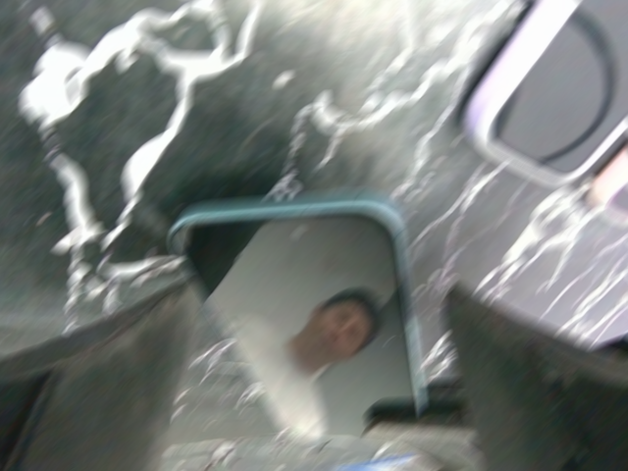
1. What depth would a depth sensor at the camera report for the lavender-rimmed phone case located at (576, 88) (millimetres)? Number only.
152
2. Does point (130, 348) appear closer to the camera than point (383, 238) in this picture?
Yes.
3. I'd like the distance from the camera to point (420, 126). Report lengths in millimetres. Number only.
152
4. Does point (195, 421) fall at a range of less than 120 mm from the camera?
No.
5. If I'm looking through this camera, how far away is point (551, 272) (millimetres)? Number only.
261
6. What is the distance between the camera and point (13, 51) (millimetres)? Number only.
98
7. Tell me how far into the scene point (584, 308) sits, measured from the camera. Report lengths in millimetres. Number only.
320
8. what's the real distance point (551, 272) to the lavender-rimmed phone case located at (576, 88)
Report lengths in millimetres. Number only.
144
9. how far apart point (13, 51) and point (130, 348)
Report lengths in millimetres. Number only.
73
